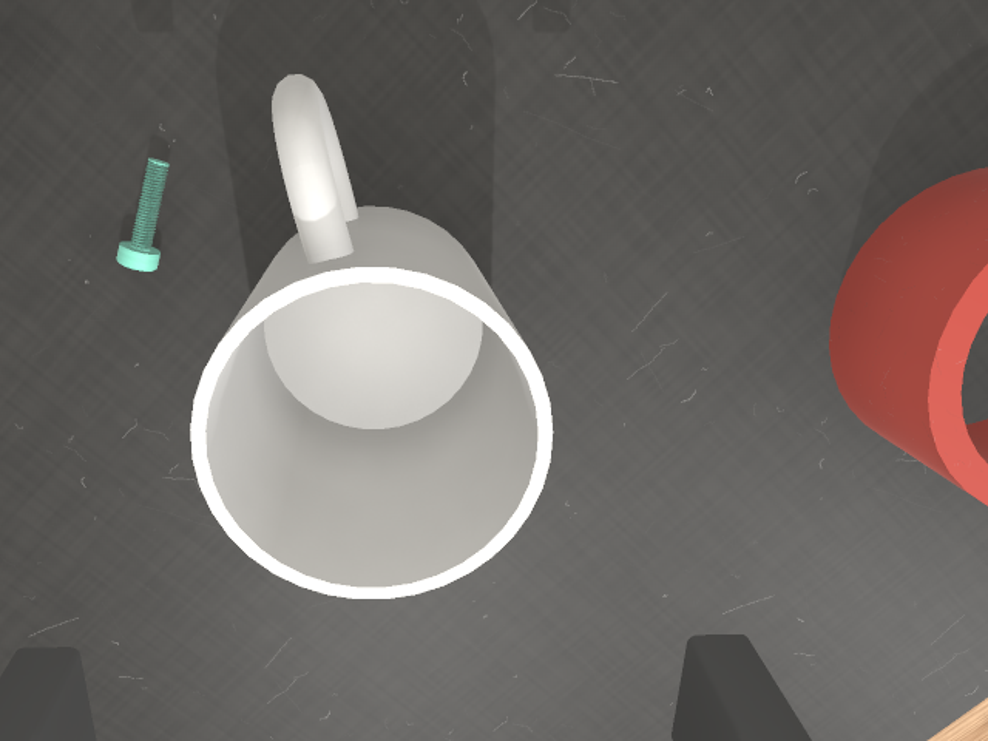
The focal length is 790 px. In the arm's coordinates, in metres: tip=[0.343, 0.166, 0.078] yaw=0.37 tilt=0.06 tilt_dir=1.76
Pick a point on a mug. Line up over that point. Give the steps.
Mug: pixel (366, 392)
Spot straight below the gripper: (381, 384)
Error right in the picture ≈ -0.004 m
Error up in the picture ≈ -0.003 m
Picture right, in the arm's axes = (cos(yaw), sin(yaw)) = (cos(0.37), sin(0.37)) = (0.932, 0.362)
Picture up, in the arm's axes = (-sin(yaw), cos(yaw)) = (-0.362, 0.932)
Move = error right · picture right + error up · picture up = -0.004 · (0.932, 0.362) + (-0.003) · (-0.362, 0.932) = (-0.003, -0.004) m
Goal = tip + move = (0.343, 0.166) + (-0.003, -0.004) = (0.340, 0.162) m
Length of the move = √((-0.003)² + (-0.004)²) = 0.005 m
Already lined up (within 0.02 m)? 0.005 < 0.02, so yes
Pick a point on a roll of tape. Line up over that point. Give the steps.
Roll of tape: pixel (933, 321)
Spot straight below the gripper: (381, 384)
Error right in the picture ≈ 0.145 m
Error up in the picture ≈ 0.030 m
Picture right, in the arm's axes = (cos(yaw), sin(yaw)) = (cos(0.37), sin(0.37)) = (0.932, 0.362)
Picture up, in the arm's axes = (-sin(yaw), cos(yaw)) = (-0.362, 0.932)
Move = error right · picture right + error up · picture up = 0.145 · (0.932, 0.362) + 0.030 · (-0.362, 0.932) = (0.124, 0.080) m
Goal = tip + move = (0.343, 0.166) + (0.124, 0.080) = (0.467, 0.246) m
Length of the move = √(0.124² + 0.080²) = 0.148 m
Already lined up (within 0.02 m)? 0.148 ≥ 0.02, so no
